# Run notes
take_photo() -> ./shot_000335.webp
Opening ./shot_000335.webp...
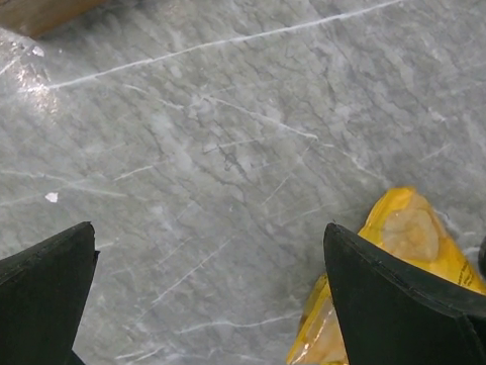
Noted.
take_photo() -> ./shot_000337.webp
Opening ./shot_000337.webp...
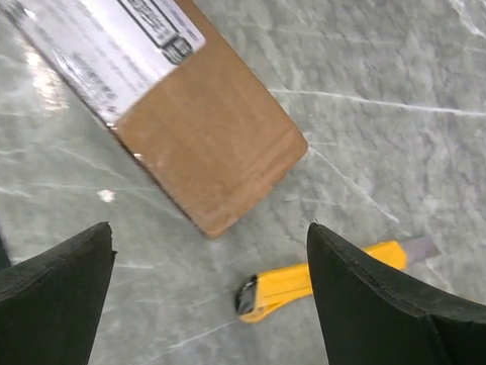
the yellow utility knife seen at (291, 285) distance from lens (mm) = 274
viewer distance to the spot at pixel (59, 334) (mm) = 98
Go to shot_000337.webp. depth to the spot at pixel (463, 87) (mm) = 296
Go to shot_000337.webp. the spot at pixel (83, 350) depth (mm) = 114
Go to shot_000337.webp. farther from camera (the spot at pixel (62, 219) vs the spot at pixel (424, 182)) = spot at pixel (424, 182)
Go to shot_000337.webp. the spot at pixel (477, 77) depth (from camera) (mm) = 297
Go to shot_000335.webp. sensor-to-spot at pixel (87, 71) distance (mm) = 283
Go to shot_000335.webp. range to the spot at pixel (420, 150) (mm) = 328
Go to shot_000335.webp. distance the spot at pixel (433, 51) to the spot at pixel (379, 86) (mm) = 50
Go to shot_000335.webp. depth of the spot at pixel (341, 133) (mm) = 317
